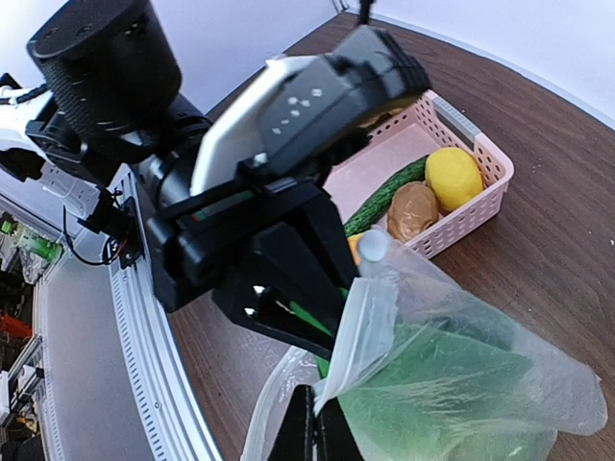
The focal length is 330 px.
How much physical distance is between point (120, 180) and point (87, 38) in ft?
2.76

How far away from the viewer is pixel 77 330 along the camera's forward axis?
0.59m

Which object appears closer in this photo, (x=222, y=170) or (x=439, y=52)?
(x=222, y=170)

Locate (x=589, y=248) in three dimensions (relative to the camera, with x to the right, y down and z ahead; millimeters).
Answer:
(314, 22, 276)

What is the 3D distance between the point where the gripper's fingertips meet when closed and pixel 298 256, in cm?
5.5

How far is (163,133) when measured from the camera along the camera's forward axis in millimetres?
149

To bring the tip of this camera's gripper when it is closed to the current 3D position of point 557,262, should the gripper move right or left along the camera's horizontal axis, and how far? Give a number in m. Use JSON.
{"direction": "right", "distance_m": 0.270}

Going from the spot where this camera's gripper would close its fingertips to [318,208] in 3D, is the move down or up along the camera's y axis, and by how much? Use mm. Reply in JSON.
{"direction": "up", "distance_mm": 63}

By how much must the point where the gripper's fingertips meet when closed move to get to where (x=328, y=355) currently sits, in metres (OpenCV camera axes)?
(0.006, 0.005, 0.052)

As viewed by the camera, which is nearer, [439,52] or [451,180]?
[451,180]

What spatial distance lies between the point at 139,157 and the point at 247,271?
88 millimetres

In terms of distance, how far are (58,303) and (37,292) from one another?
0.23 meters

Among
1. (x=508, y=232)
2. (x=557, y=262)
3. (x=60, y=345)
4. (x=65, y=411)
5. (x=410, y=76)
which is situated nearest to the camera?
(x=410, y=76)

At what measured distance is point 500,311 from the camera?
0.28 metres

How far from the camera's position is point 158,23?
0.359 feet

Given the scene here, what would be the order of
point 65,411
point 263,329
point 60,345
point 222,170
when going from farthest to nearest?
point 60,345
point 65,411
point 263,329
point 222,170

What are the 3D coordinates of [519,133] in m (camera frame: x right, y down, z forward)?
(0.285, -0.130, 0.374)

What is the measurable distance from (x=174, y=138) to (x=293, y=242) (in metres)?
0.08

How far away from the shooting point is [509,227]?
332 mm

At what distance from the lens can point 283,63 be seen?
8.3 centimetres

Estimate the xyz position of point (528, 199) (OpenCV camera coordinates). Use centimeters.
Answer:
(26.1, -3.5, 33.4)

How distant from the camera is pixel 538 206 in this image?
0.33 metres

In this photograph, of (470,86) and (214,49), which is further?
(214,49)

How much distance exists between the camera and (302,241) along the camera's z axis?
128 mm

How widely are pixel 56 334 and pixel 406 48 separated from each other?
1055mm

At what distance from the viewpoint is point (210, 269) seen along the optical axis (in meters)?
0.12

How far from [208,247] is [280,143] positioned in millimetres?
44
